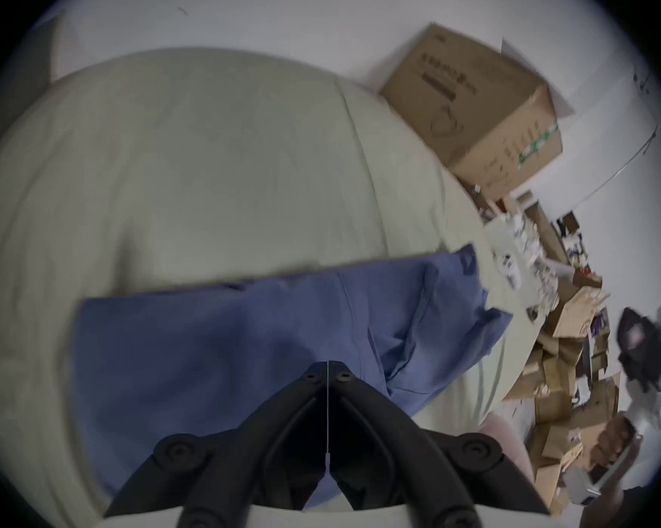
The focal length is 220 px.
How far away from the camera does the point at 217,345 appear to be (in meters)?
0.118

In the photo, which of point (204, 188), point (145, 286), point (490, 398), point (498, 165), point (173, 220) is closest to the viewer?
point (145, 286)

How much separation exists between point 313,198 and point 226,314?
0.150m

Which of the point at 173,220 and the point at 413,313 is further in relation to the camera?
the point at 413,313

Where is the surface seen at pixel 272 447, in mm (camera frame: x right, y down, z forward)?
(-17, 52, 45)

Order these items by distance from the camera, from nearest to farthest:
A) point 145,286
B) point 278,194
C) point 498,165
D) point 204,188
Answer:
point 145,286 < point 204,188 < point 278,194 < point 498,165

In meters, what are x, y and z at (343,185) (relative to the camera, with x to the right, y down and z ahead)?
(0.016, -0.098, 0.258)

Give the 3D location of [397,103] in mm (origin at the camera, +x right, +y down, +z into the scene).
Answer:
(296, -710, 747)

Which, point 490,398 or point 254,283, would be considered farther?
point 490,398

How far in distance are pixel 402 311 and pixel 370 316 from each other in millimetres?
35

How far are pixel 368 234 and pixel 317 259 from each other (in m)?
0.076

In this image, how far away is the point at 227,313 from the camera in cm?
12.6

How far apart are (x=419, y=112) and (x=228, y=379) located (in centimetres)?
96.4

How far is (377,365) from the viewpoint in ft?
0.516

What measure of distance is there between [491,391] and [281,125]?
20.43 inches

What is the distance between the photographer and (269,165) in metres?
0.218

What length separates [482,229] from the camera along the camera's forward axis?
1.630 ft

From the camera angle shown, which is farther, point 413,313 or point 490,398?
point 490,398

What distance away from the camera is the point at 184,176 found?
0.534 ft

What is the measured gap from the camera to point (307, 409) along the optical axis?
2.59 inches

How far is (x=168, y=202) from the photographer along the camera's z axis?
0.145 meters

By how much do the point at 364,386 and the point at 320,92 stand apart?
60.3cm

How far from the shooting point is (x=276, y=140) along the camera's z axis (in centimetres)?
24.8
